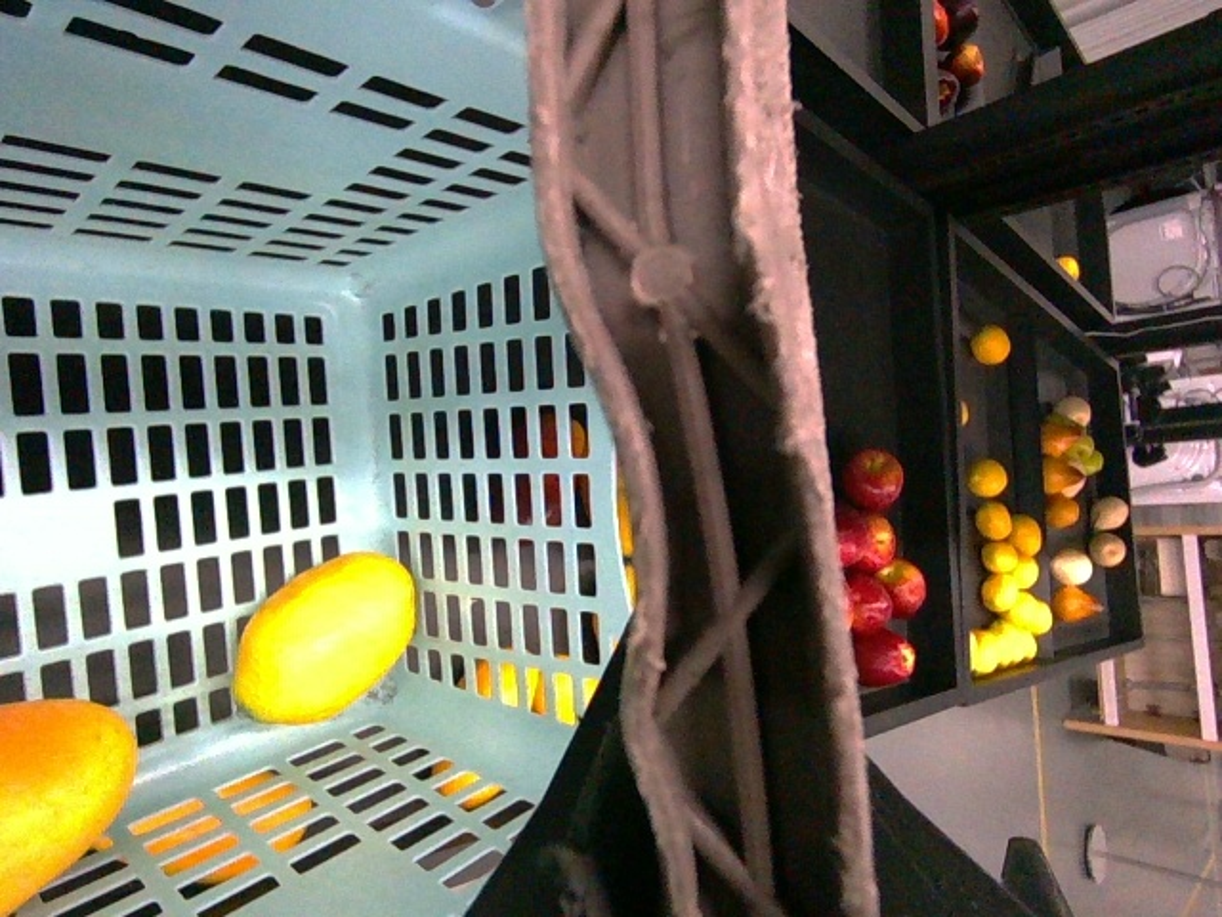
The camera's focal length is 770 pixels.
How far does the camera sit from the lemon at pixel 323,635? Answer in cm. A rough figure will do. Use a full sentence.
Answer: The range from the camera to the lemon at pixel 323,635 is 31 cm.
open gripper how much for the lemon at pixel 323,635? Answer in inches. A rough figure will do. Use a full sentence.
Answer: The width of the lemon at pixel 323,635 is 2 in.
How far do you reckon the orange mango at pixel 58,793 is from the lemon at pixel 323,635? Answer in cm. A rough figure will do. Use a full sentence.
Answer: The segment joining the orange mango at pixel 58,793 and the lemon at pixel 323,635 has a length of 10 cm.
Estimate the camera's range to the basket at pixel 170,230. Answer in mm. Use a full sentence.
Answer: Along the camera's viewing axis, the basket at pixel 170,230 is 266 mm out.
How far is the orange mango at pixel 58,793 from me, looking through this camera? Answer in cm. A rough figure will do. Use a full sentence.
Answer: The distance from the camera to the orange mango at pixel 58,793 is 23 cm.
